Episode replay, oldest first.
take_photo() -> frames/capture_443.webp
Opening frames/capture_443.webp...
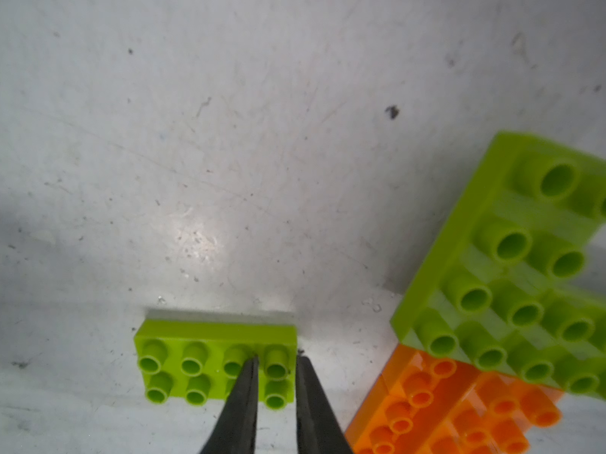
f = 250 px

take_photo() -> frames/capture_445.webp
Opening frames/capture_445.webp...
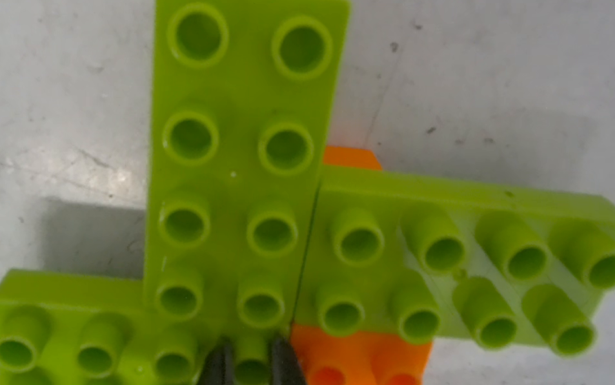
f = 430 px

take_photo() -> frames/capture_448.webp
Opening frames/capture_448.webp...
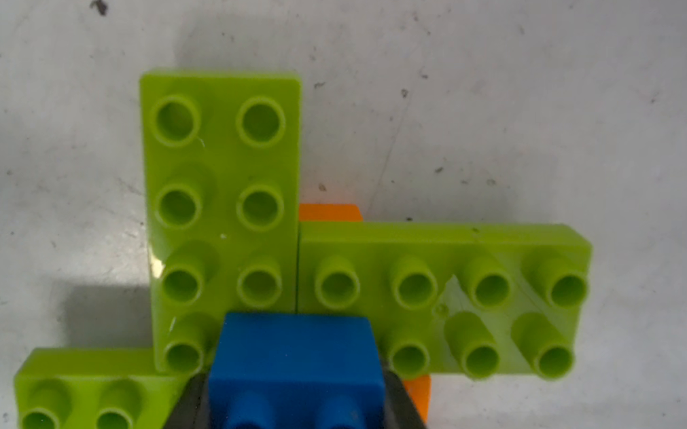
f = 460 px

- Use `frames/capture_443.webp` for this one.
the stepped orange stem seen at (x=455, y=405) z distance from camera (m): 0.100
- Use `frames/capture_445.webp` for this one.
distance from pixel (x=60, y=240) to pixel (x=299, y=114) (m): 0.070
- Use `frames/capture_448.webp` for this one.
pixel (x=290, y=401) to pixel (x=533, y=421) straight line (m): 0.094
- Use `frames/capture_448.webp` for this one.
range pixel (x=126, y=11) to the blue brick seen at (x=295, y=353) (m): 0.077
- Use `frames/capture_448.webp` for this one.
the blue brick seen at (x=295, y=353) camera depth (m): 0.089
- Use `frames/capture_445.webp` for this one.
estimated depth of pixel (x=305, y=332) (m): 0.099
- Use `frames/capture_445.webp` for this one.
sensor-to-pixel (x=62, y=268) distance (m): 0.107
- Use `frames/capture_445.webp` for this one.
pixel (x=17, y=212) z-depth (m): 0.098
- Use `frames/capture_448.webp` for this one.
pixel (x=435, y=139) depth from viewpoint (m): 0.114
